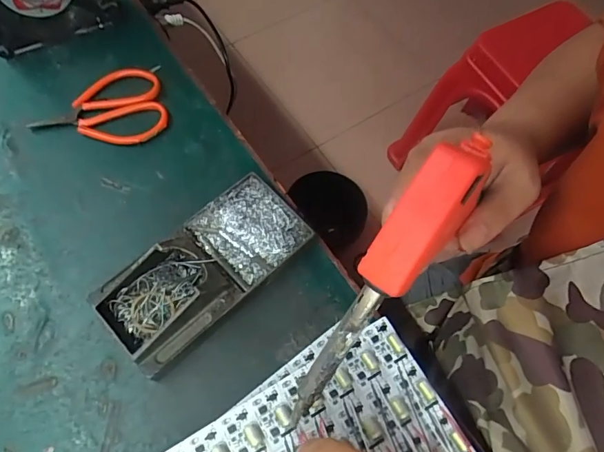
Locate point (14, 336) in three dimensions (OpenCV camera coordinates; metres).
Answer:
(-0.208, 0.080, 0.307)

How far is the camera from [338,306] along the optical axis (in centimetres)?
32.9

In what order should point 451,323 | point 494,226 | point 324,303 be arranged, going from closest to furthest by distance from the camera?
1. point 494,226
2. point 324,303
3. point 451,323

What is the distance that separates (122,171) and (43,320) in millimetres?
131

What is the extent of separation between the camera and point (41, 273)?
0.327m

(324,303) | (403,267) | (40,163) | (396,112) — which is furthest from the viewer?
(396,112)

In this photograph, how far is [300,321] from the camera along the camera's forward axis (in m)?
0.324

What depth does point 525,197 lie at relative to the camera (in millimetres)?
262

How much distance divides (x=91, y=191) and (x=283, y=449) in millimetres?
253

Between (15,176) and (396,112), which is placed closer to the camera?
(15,176)

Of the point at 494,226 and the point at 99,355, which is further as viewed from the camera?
the point at 99,355

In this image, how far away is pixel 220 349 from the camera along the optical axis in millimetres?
310

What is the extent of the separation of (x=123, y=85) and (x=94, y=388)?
264 millimetres

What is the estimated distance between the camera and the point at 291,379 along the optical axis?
288mm

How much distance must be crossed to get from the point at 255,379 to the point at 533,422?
0.183 m

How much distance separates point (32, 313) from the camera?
0.315m

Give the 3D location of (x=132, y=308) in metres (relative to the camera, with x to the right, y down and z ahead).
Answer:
(-0.122, 0.059, 0.304)

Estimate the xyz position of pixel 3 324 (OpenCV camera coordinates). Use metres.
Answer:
(-0.218, 0.072, 0.310)

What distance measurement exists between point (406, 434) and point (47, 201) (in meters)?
0.327

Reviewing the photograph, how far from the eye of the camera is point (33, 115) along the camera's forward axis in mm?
382

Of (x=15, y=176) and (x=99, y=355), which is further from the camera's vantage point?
(x=15, y=176)

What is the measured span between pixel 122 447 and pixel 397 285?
21.5 cm

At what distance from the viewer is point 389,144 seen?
54.59 inches
